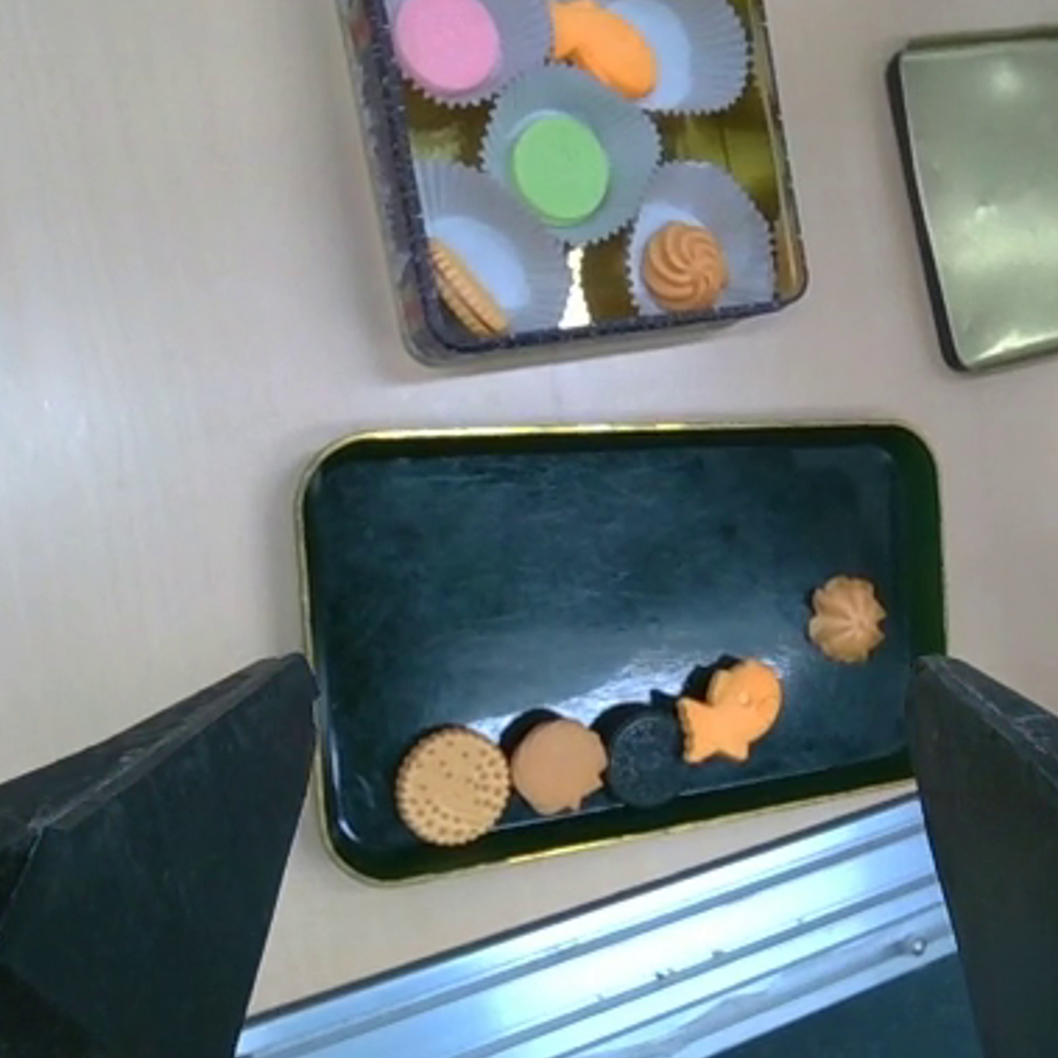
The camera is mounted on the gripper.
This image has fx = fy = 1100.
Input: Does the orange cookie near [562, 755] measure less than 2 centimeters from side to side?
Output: No.
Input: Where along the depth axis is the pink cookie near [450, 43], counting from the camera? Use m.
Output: Somewhere near 0.442 meters.
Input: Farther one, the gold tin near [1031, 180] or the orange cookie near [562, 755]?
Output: The gold tin is further away.
